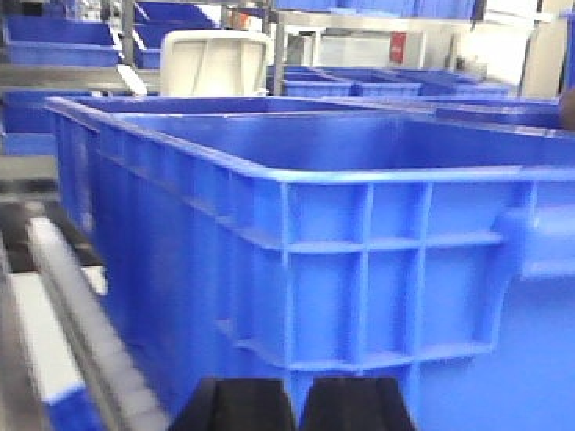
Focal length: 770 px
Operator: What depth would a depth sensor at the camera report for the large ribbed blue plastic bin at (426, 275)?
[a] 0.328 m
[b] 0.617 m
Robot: [a] 0.328 m
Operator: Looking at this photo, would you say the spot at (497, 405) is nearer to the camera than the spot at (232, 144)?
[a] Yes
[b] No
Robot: [a] Yes
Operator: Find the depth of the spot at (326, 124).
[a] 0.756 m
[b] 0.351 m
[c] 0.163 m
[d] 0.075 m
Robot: [a] 0.756 m
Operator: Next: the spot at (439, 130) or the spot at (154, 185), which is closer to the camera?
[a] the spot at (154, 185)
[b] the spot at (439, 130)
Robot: [a] the spot at (154, 185)
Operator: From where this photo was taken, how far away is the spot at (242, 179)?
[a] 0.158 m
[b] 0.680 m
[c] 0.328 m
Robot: [c] 0.328 m
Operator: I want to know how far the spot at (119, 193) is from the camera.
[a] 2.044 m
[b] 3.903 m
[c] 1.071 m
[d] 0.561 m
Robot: [d] 0.561 m
